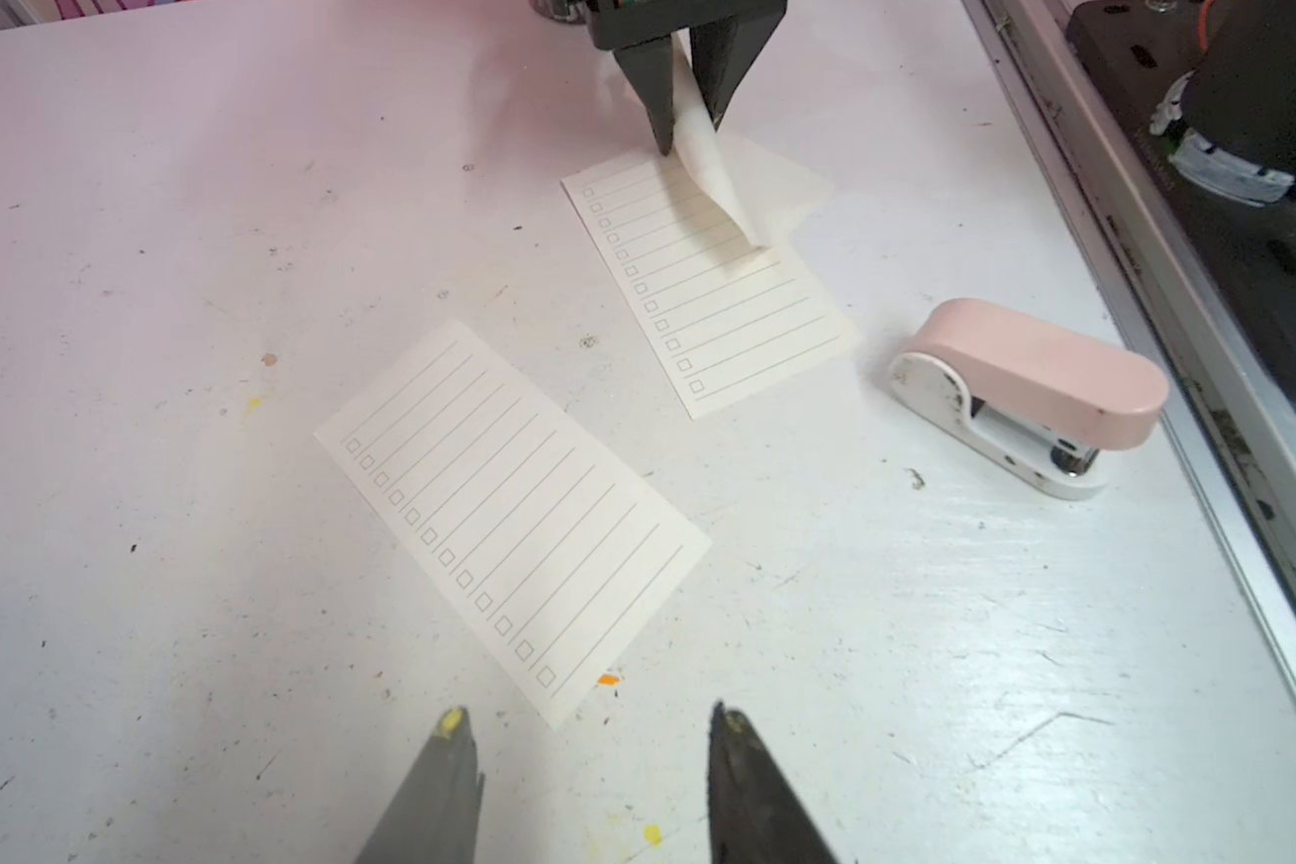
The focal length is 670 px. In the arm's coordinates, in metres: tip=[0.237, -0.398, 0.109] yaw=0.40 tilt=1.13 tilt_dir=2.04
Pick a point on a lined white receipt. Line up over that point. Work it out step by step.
Lined white receipt: pixel (744, 323)
Where the gripper would land: (646, 820)
Offset right in the picture ≈ 0.047 m
Offset up in the picture ≈ 0.149 m
Picture right, in the arm's axes = (cos(yaw), sin(yaw)) = (cos(0.40), sin(0.40)) = (0.921, 0.389)
Picture up, in the arm's axes = (-sin(yaw), cos(yaw)) = (-0.389, 0.921)
Move = offset right × picture right + offset up × picture up = 0.047 × (0.921, 0.389) + 0.149 × (-0.389, 0.921) = (-0.015, 0.156) m
Target = tip + move = (0.237, -0.398) + (-0.015, 0.156) = (0.222, -0.242) m
Length of the move = √((-0.015)² + 0.156²) = 0.157 m
Lined up to begin with (within 0.02 m)? 0.157 ≥ 0.02, so no
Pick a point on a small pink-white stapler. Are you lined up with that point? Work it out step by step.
Small pink-white stapler: pixel (1028, 389)
Where the gripper would land: (646, 820)
Offset right in the picture ≈ 0.116 m
Offset up in the picture ≈ 0.090 m
Picture right, in the arm's axes = (cos(yaw), sin(yaw)) = (cos(0.40), sin(0.40)) = (0.921, 0.389)
Picture up, in the arm's axes = (-sin(yaw), cos(yaw)) = (-0.389, 0.921)
Move = offset right × picture right + offset up × picture up = 0.116 × (0.921, 0.389) + 0.090 × (-0.389, 0.921) = (0.072, 0.128) m
Target = tip + move = (0.237, -0.398) + (0.072, 0.128) = (0.309, -0.270) m
Length of the move = √(0.072² + 0.128²) = 0.147 m
Lined up (within 0.02 m)? 0.147 ≥ 0.02, so no
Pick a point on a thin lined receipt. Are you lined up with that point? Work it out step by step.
Thin lined receipt: pixel (552, 545)
Where the gripper would land: (646, 820)
Offset right in the picture ≈ -0.025 m
Offset up in the picture ≈ 0.071 m
Picture right, in the arm's axes = (cos(yaw), sin(yaw)) = (cos(0.40), sin(0.40)) = (0.921, 0.389)
Picture up, in the arm's axes = (-sin(yaw), cos(yaw)) = (-0.389, 0.921)
Move = offset right × picture right + offset up × picture up = -0.025 × (0.921, 0.389) + 0.071 × (-0.389, 0.921) = (-0.051, 0.056) m
Target = tip + move = (0.237, -0.398) + (-0.051, 0.056) = (0.186, -0.342) m
Length of the move = √((-0.051)² + 0.056²) = 0.076 m
Lined up (within 0.02 m)? 0.076 ≥ 0.02, so no
